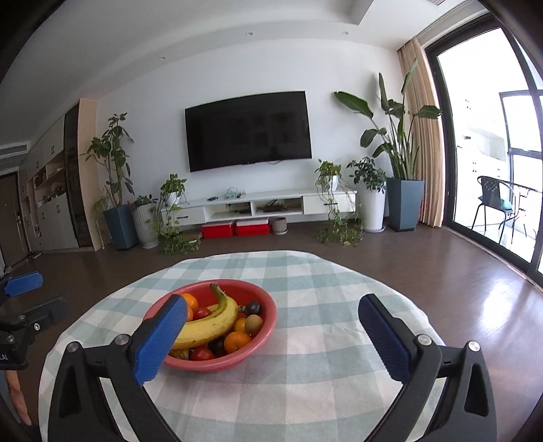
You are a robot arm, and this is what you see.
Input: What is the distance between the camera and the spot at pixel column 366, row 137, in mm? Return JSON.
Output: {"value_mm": 1509}
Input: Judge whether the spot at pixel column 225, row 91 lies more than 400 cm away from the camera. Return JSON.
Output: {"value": false}
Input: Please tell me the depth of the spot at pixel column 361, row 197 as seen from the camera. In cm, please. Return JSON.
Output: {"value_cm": 191.5}
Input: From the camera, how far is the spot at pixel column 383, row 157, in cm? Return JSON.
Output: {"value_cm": 199.6}
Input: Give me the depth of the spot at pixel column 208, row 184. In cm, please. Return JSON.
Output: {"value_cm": 222.5}
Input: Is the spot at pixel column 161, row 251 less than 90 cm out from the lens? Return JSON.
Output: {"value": false}
